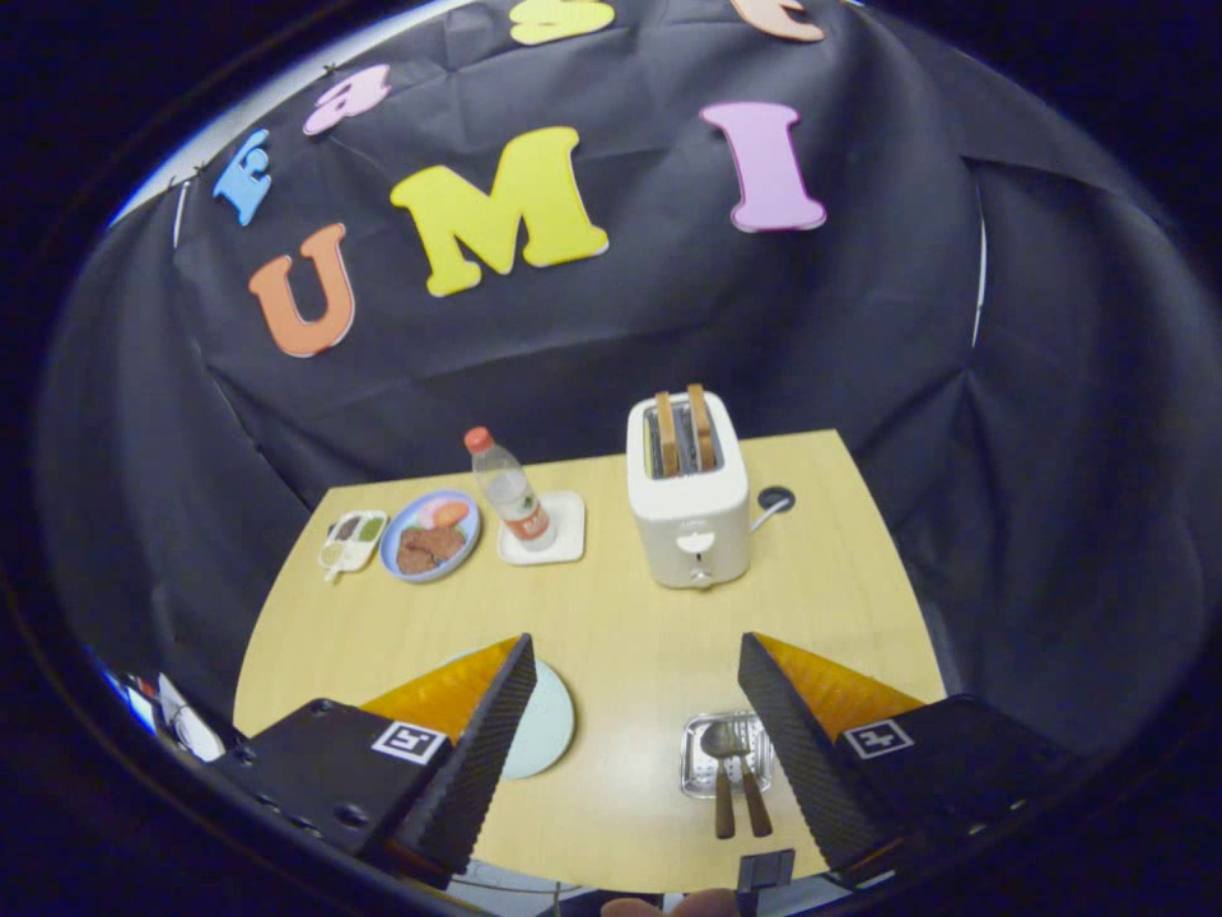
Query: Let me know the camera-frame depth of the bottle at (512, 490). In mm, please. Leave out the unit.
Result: 492
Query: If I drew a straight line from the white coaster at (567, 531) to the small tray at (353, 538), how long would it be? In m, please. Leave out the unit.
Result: 0.44
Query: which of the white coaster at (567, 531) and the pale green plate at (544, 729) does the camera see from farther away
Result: white coaster
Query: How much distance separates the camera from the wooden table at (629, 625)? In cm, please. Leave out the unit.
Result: 47
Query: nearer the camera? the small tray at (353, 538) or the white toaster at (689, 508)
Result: white toaster
